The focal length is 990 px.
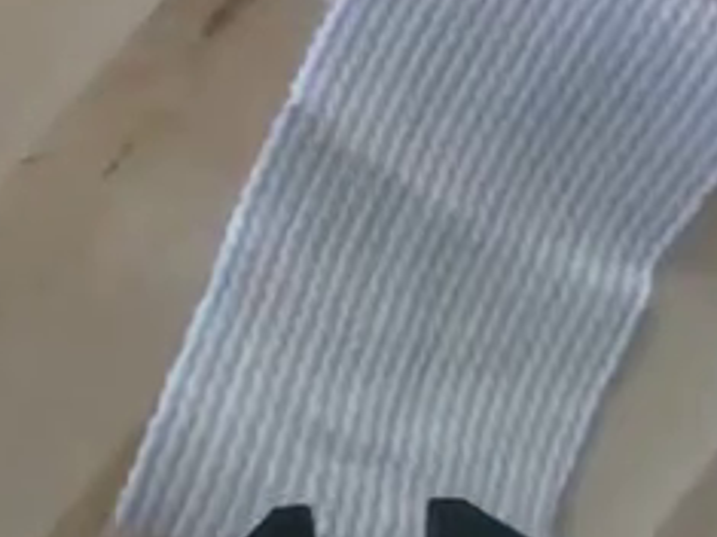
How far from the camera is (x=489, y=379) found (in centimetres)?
18.2

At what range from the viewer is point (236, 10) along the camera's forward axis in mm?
177

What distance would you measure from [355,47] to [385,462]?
0.07 metres

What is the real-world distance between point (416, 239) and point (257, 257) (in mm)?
29

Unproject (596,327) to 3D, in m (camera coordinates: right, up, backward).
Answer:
(0.044, -0.011, -0.187)

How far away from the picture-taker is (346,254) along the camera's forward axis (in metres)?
0.18

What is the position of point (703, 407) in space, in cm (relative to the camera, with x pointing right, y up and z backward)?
(6.5, -2.7, -19.1)

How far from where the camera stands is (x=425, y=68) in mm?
184

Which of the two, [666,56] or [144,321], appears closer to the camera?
[144,321]

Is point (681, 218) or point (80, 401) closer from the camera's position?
point (80, 401)

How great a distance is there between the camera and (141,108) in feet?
0.56

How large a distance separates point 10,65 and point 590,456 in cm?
12.5

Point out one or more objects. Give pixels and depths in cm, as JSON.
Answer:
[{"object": "ribbed cloth", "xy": [462, 300], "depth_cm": 18.2}]

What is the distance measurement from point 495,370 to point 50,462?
0.08 meters

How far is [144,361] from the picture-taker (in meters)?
0.17

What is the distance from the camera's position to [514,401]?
0.18 meters

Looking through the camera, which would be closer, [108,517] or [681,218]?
[108,517]

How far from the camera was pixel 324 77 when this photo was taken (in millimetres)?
180
